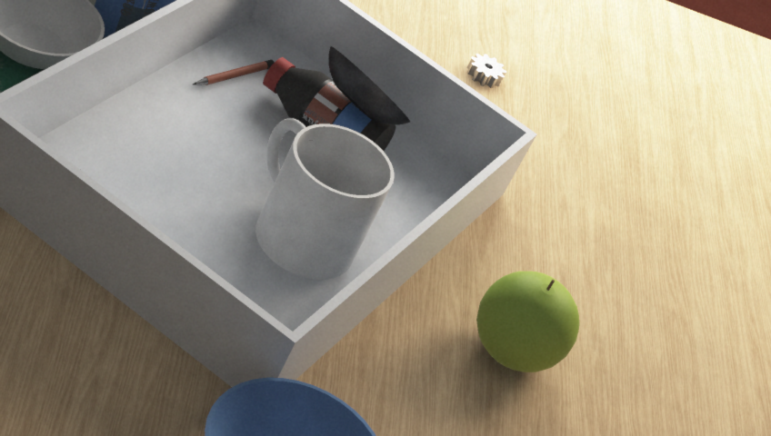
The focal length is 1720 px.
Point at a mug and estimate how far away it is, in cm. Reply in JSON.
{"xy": [317, 213], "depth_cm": 134.3}
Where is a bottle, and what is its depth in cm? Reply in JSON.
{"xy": [321, 102], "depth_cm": 149.5}
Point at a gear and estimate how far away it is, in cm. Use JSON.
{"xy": [485, 71], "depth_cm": 169.1}
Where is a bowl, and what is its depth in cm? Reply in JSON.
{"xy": [47, 30], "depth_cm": 149.2}
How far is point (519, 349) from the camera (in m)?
1.359
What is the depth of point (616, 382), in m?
1.441
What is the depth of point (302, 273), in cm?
138.3
